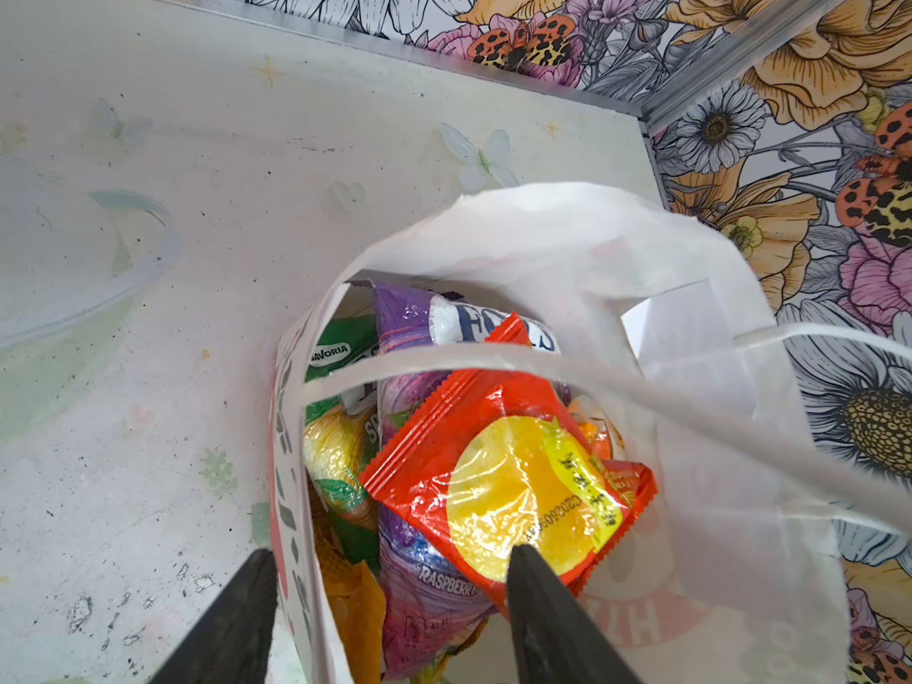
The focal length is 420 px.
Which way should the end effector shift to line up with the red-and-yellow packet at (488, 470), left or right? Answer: right
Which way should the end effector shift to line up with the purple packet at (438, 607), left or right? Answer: right
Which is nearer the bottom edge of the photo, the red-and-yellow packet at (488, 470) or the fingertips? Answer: the fingertips
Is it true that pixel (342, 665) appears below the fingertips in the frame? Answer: yes
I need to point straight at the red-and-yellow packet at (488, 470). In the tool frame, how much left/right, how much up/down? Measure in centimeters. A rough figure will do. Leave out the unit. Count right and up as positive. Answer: 4, -3
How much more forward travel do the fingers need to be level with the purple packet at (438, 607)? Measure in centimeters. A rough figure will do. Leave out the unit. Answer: 4
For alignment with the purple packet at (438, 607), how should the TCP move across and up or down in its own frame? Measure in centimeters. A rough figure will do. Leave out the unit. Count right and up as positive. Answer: 2, -8
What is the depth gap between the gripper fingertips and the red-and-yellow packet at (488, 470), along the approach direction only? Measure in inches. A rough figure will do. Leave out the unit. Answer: 2
